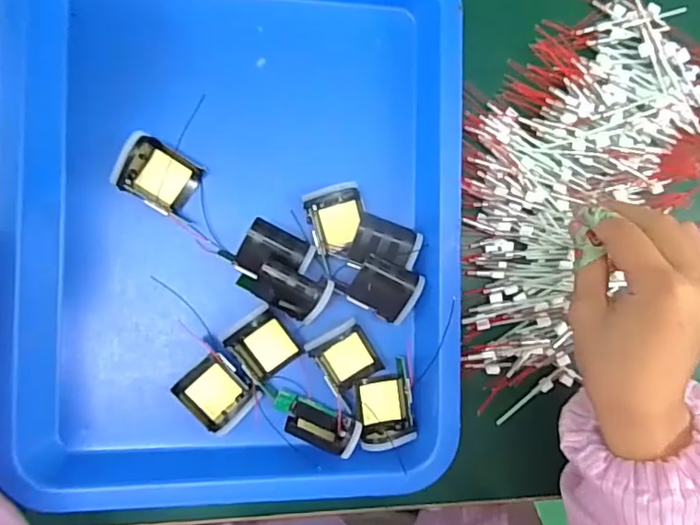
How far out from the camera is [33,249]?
13.28 inches

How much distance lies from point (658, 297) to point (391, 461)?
7.30 inches

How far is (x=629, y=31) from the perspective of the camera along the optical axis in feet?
1.229

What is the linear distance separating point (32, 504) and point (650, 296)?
338 mm

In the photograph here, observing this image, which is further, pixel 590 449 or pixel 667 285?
pixel 590 449

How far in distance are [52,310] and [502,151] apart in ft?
0.974

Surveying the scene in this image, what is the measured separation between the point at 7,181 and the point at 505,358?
315mm

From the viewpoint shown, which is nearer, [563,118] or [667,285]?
[667,285]

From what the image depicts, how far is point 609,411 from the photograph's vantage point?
0.280 metres

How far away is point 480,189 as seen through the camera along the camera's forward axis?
37.0 centimetres

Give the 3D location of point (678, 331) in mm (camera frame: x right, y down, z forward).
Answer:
(156, 33, 257)

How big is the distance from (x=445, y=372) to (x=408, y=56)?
0.207 metres

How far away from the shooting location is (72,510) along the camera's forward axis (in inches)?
12.96

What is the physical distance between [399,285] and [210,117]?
15.9 centimetres

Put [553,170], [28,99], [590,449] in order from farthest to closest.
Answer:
[553,170] → [28,99] → [590,449]

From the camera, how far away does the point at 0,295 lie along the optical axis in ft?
1.068

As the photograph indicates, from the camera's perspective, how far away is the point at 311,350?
0.355 m

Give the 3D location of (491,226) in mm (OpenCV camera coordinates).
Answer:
(95, -24, 373)

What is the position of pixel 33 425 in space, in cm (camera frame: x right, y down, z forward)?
(-17.8, 9.2, 33.3)

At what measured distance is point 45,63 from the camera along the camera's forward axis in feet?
1.111

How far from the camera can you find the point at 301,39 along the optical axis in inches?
14.59

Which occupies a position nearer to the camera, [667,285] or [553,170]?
[667,285]

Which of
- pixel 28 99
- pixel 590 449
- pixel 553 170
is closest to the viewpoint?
pixel 590 449
